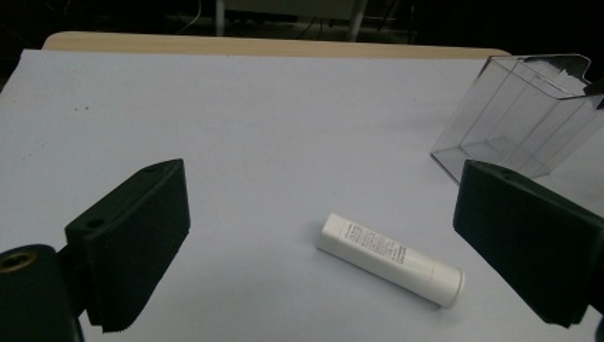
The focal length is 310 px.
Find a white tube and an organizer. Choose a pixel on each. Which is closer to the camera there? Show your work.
White tube: at (391, 260), depth ≈ 19.2 cm
Organizer: at (516, 118), depth ≈ 23.8 cm
Compare the depths: 19.2 < 23.8
Answer: white tube
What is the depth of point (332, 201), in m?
0.25
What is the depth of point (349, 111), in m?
0.34
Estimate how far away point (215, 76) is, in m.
0.34
